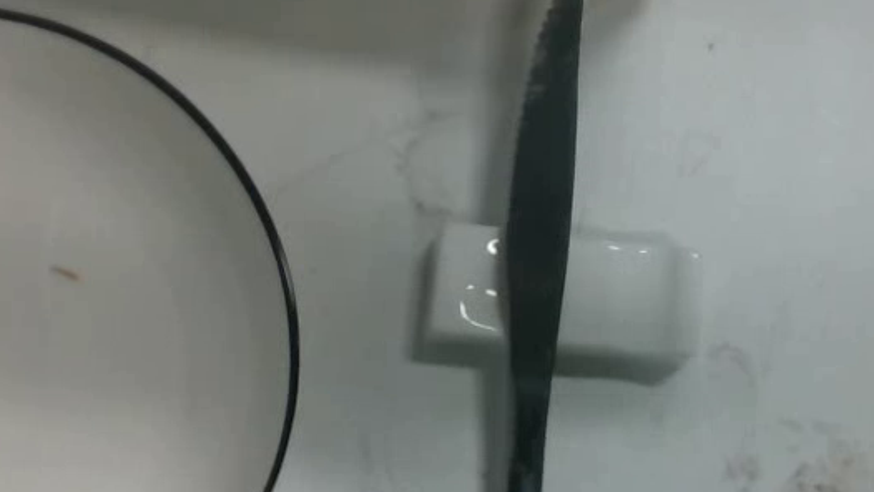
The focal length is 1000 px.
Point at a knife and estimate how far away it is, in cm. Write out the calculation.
Position in the image: (542, 177)
Edges: (508, 317), (559, 321)
Size in the image = √((559 − 508)² + (321 − 317)²) = 51 px
Physical size ≈ 1.3 cm
Distance from the camera = focal length × physical size / size in the image = 1000 × 1.3 / 51 = 25.5 cm
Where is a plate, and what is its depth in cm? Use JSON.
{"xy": [115, 318], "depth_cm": 26.8}
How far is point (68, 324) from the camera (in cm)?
26.7
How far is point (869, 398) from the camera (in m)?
0.28
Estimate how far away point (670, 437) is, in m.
0.27
